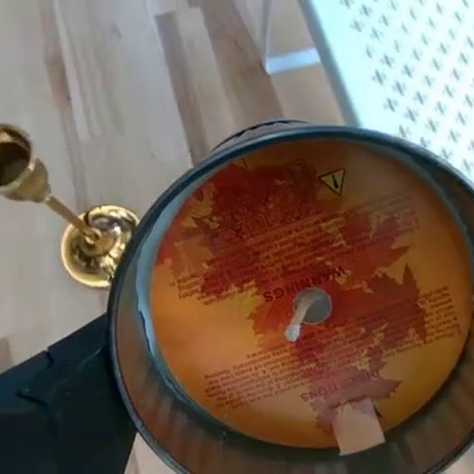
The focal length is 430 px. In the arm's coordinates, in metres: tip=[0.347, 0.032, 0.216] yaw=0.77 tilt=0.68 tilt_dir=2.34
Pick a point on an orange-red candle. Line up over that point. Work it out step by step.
Orange-red candle: at (316, 303)
Where the gripper would land: (312, 310)
Offset right in the picture ≈ -0.001 m
Offset up in the picture ≈ -0.002 m
Picture right, in the arm's axes = (cos(yaw), sin(yaw)) = (cos(0.77), sin(0.77)) = (0.718, 0.696)
Picture up, in the arm's axes = (-sin(yaw), cos(yaw)) = (-0.696, 0.718)
Move = offset right · picture right + offset up · picture up = -0.001 · (0.718, 0.696) + (-0.002) · (-0.696, 0.718) = (0.001, -0.002) m
New position = tip + move = (0.347, 0.032) + (0.001, -0.002) = (0.348, 0.030) m
Distance to move = √(0.001² + (-0.002)²) = 0.002 m
Lined up to begin with (within 0.02 m)? 0.002 < 0.02, so yes
